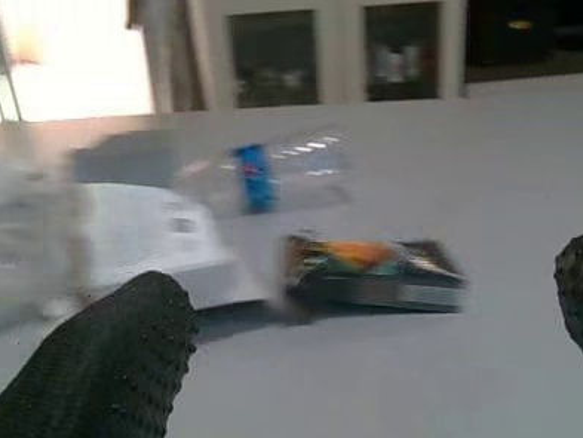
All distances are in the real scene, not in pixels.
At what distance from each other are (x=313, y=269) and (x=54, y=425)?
0.25m

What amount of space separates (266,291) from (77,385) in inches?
11.17

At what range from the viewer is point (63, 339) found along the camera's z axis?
0.242ft

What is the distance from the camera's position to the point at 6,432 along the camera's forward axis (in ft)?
0.20

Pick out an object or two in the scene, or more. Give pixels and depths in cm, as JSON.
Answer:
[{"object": "dark snack wrapper", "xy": [371, 273], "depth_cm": 30.9}]

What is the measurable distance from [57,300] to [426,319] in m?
0.20

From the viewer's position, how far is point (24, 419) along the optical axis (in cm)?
6.3

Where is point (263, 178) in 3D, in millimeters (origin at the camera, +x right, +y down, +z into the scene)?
(-20, -29, 449)

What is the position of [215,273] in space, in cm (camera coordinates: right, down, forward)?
(-3.6, 2.7, 29.7)

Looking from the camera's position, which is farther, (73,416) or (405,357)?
(405,357)

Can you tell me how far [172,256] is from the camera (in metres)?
0.29

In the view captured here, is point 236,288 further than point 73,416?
Yes

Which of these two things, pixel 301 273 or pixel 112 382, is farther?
pixel 301 273

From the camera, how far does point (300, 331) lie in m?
0.31

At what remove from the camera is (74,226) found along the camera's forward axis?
29.1cm

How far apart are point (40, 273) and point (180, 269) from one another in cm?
10.2

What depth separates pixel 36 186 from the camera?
0.36 m

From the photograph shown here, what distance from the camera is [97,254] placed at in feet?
0.93
